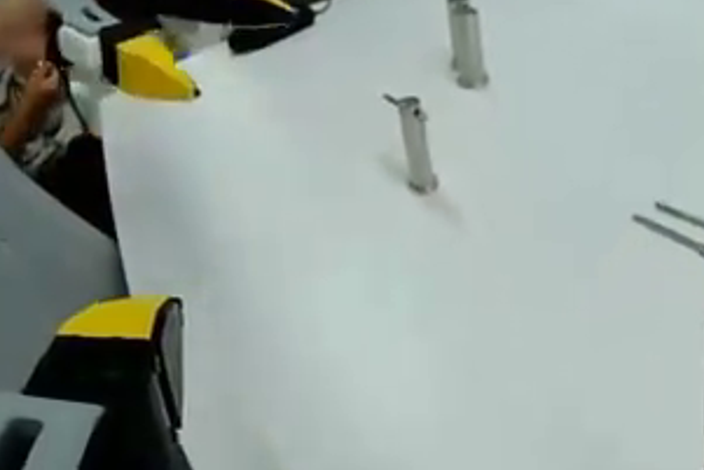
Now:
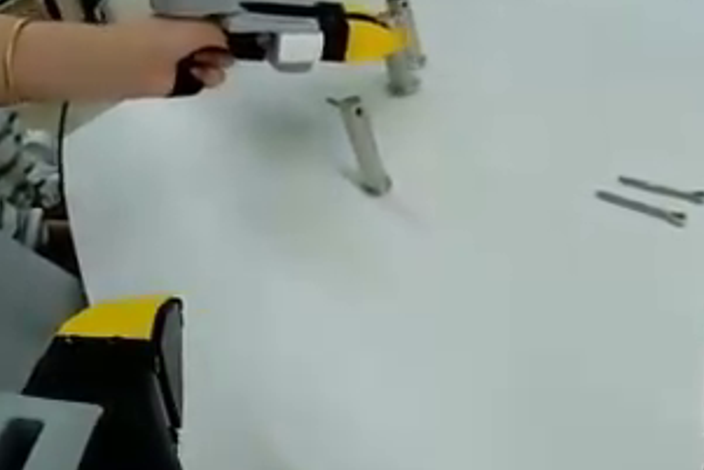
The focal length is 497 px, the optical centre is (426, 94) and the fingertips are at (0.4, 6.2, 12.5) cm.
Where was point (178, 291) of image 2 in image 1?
[187, 284]
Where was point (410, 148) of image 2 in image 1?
[459, 149]
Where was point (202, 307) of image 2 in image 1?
[243, 287]
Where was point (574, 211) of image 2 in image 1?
[608, 233]
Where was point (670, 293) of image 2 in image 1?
[690, 321]
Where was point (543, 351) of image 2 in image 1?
[567, 365]
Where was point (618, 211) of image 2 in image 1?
[651, 237]
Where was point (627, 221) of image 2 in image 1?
[659, 248]
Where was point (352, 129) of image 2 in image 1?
[406, 128]
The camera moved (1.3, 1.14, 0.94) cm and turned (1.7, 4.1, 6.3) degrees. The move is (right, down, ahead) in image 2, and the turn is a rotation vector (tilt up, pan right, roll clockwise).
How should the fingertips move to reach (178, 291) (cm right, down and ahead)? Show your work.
In image 1: (187, 284)
Lens distortion: too large to triangulate
Estimated depth ≈ 24.9 cm
Right of the camera ≈ -14.6 cm
Down from the camera ≈ 11.6 cm
Offset = (right, down, depth) − fingertips = (-14.6, 11.6, 24.9) − (0.4, 6.2, 12.5) = (-15.0, 5.4, 12.4) cm
Between the fingers? no
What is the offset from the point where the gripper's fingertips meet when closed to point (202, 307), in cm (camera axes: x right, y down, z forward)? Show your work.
In image 1: (243, 287)
Lens distortion: too large to triangulate
Estimated depth ≈ 23.6 cm
Right of the camera ≈ -12.4 cm
Down from the camera ≈ 11.8 cm
Offset = (right, down, depth) − fingertips = (-12.4, 11.8, 23.6) − (0.4, 6.2, 12.5) = (-12.8, 5.6, 11.1) cm
Between the fingers? no
